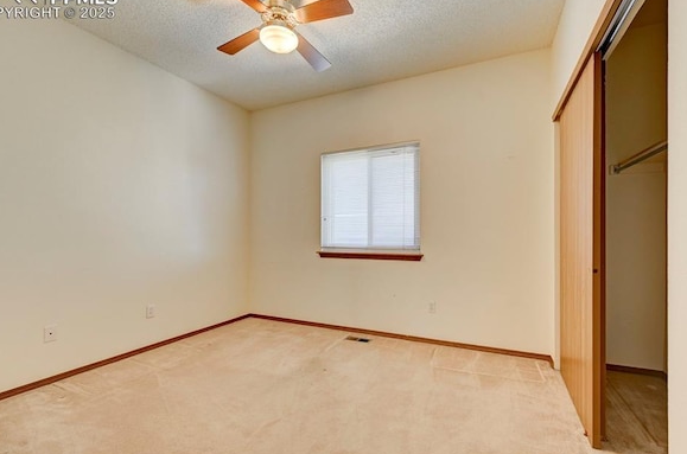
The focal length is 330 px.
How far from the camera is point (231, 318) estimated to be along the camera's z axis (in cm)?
387

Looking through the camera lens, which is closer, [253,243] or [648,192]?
[648,192]

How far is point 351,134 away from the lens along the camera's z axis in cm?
350

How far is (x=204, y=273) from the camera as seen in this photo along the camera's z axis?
354 cm

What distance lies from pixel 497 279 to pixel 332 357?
5.16ft

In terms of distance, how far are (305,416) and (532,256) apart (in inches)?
84.5

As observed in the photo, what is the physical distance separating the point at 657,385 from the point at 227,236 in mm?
3993

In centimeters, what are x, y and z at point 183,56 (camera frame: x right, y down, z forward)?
(-138, -148, 286)

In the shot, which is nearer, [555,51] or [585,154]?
[585,154]

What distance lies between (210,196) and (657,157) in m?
3.94

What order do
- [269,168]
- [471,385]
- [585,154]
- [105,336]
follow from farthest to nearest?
[269,168], [105,336], [471,385], [585,154]

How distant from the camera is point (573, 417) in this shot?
1.81 meters

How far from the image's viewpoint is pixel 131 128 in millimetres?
2839

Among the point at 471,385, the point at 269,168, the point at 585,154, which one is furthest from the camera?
the point at 269,168

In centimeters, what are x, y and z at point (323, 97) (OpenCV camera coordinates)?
(-22, -146, 369)

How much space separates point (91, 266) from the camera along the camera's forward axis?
255 centimetres

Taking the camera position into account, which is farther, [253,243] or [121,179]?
[253,243]

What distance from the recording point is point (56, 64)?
2362 mm

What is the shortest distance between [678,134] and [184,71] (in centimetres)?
354

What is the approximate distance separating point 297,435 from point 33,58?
2.94 metres

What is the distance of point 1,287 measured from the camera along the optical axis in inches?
82.4

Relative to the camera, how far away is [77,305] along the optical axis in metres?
2.47

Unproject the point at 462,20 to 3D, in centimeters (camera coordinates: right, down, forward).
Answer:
(86, -149, 235)
